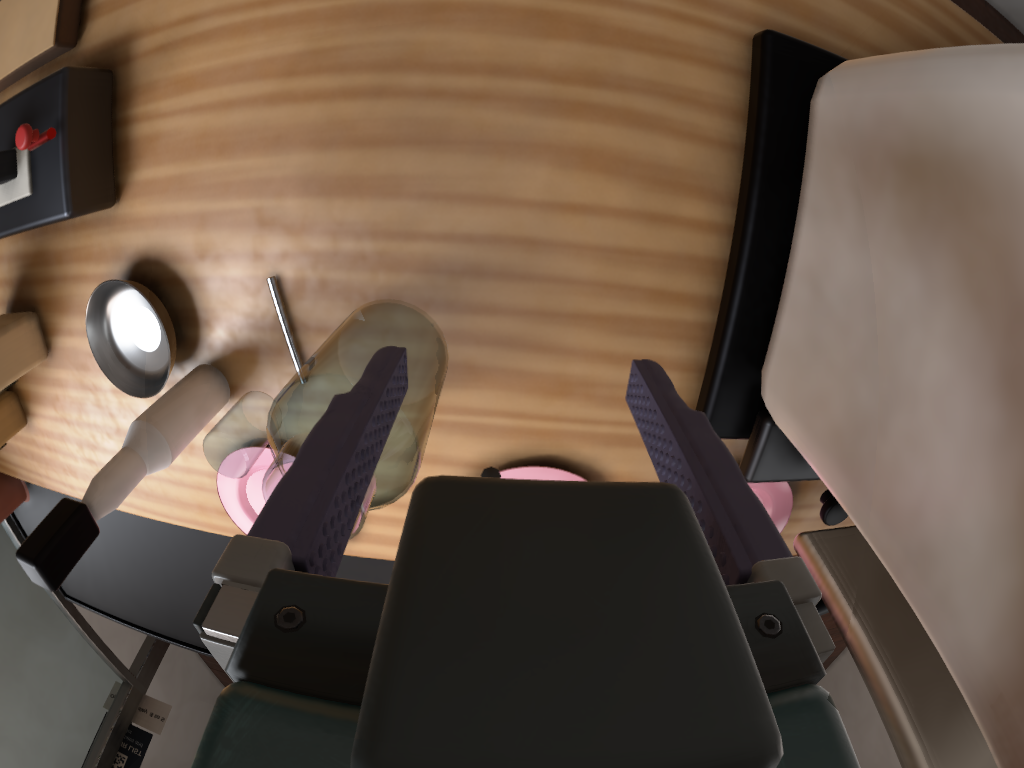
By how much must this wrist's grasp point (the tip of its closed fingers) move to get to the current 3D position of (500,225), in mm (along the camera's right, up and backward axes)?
(-13, 141, -242)

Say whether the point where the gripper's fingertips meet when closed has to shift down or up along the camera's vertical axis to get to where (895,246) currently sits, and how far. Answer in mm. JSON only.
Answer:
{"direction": "up", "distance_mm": 84}

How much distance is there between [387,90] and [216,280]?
268mm

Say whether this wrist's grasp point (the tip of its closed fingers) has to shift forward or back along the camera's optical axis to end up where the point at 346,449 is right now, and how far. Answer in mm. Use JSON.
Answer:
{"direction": "back", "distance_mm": 62}

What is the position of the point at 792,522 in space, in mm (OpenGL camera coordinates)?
(420, -207, -591)

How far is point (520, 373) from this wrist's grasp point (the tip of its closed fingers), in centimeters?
31.1

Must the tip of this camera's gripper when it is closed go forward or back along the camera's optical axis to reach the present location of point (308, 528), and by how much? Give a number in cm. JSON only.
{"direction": "back", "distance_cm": 8.7}

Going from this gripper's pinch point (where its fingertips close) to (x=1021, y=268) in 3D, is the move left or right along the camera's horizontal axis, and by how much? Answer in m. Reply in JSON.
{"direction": "right", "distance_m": 0.244}

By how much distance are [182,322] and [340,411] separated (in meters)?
0.477

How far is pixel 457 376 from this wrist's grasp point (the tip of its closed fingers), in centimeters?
31.8

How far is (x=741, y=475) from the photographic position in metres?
0.104

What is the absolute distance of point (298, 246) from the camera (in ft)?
1.362

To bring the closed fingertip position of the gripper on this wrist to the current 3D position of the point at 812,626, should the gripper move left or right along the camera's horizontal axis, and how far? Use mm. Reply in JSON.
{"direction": "right", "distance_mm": 51}

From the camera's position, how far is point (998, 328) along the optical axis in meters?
0.142

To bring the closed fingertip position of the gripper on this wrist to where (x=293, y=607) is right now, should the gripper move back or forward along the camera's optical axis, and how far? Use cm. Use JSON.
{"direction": "back", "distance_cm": 11.4}

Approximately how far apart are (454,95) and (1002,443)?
46.2cm

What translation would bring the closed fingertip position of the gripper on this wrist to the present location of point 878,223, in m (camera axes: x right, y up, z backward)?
(0.244, 0.104, -0.064)

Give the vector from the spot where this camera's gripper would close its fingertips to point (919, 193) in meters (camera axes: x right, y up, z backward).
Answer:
(0.245, 0.112, -0.021)

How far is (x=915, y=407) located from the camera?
206mm

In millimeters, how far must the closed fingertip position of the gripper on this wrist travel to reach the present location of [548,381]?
317
